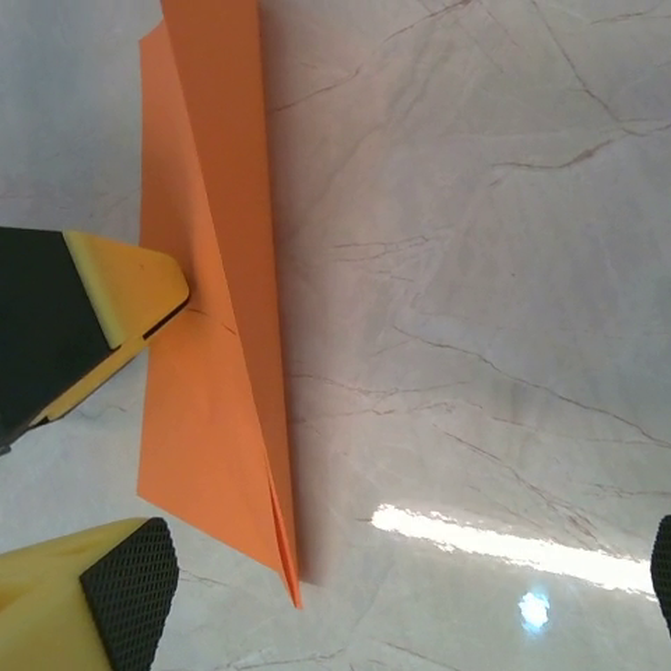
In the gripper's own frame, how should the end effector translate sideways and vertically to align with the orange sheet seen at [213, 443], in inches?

2.8 in to the left; 2.0 in down.

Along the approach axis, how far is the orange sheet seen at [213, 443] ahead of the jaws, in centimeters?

Approx. 9.4 cm.

